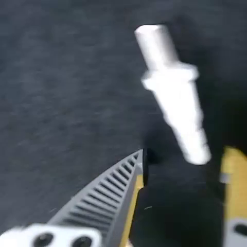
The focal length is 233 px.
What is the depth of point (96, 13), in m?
0.094
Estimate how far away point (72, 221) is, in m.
0.081
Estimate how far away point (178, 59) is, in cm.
9.9
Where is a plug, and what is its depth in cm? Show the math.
Position in the image: (172, 92)
Endpoints: (141, 26), (207, 142)
Size in pixels = √((207 - 141)² + (142 - 26)²) = 133 px
Physical size ≈ 6.3 cm
Distance from the camera = focal length · physical size / size in pixels = 233 · 6.3 / 133 = 11.0 cm
